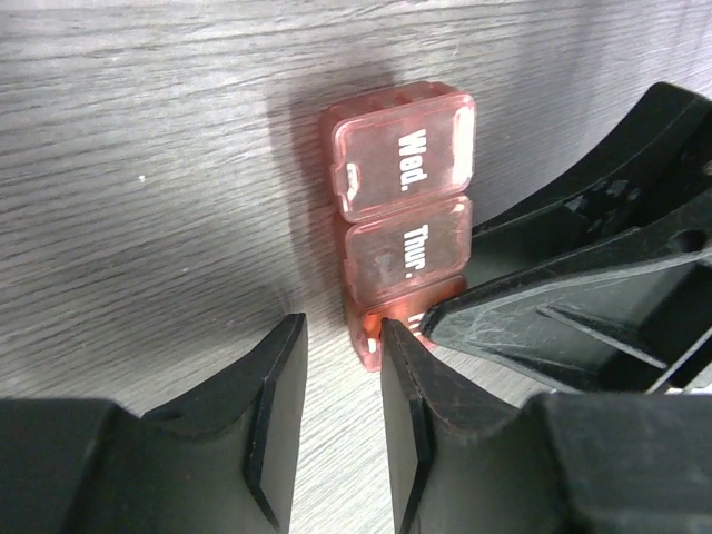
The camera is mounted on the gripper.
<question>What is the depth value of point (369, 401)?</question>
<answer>Maybe 8.0 in.</answer>
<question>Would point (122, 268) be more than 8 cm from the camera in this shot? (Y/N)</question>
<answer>Y</answer>
